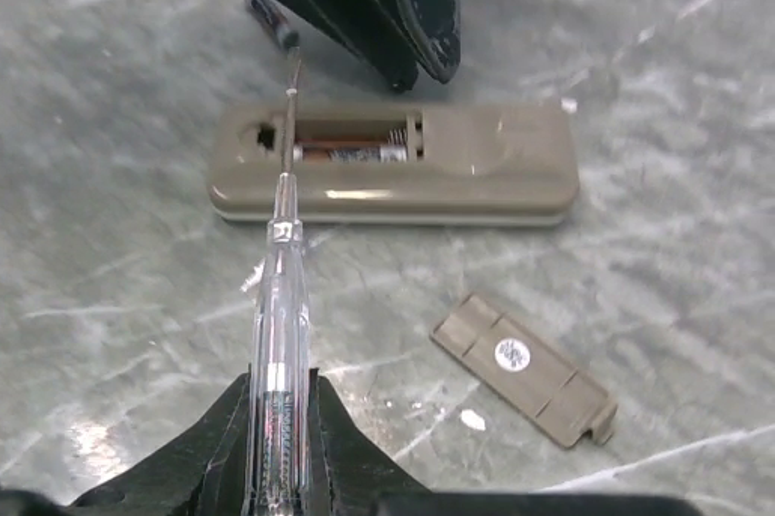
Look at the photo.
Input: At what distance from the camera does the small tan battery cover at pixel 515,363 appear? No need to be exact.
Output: 19 centimeters
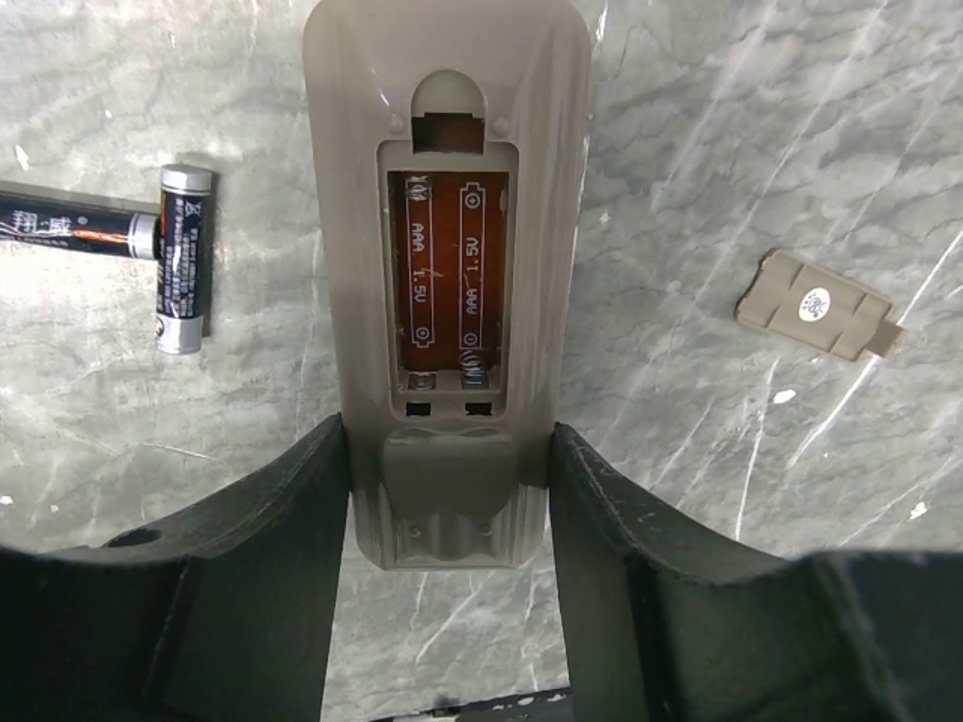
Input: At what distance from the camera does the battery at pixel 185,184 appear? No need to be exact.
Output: 12 centimeters
